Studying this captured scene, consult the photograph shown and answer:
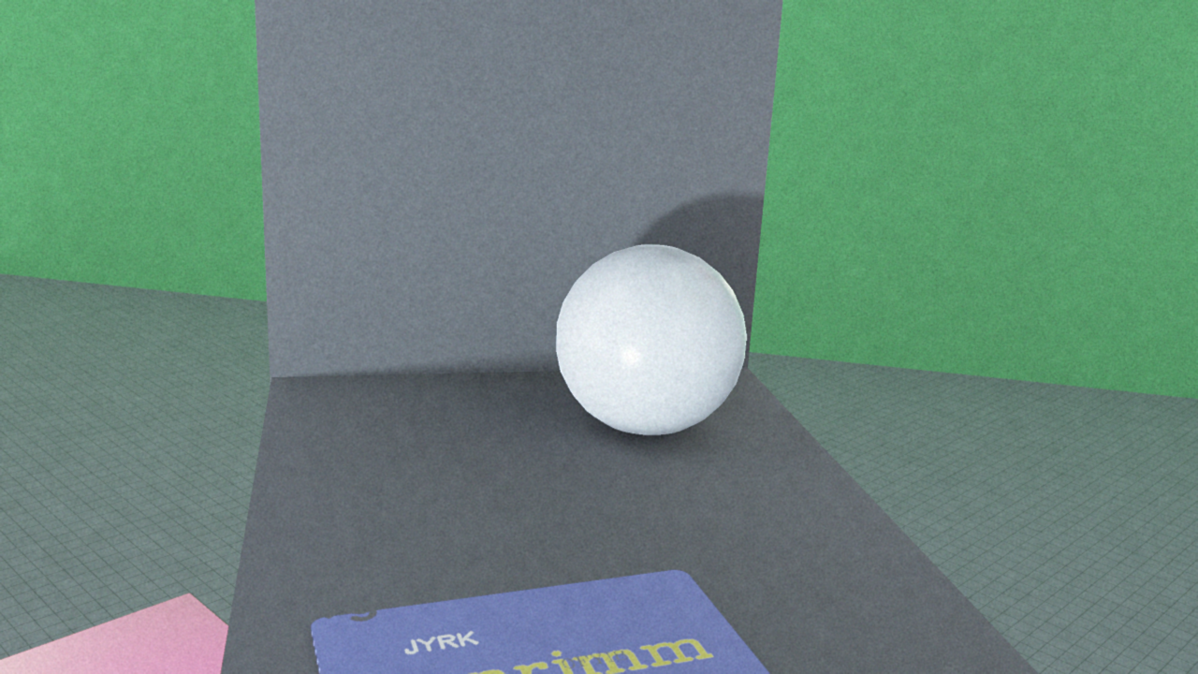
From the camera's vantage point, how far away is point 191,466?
9.578ft

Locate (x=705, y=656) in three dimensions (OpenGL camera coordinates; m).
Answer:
(0.022, -0.066, -0.238)

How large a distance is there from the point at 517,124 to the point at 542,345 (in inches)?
2.98

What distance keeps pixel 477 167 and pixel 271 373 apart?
96 millimetres

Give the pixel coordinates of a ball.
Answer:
(650,340)

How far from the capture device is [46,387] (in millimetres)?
3378

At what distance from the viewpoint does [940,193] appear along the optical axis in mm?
3740

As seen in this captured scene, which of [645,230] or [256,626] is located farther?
[645,230]

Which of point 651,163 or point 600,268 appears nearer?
point 600,268

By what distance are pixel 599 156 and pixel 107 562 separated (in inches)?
93.95

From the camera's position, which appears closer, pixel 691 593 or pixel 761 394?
pixel 691 593

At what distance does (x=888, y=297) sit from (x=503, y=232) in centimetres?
363.3

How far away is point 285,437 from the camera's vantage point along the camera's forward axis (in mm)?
334

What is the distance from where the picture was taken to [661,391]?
12.66 inches

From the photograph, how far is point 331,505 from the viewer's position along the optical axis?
295mm

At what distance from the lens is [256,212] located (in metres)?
4.193

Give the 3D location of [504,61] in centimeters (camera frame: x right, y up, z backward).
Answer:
(-3.0, 8.7, -36.3)

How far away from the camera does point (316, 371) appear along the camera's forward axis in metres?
0.382
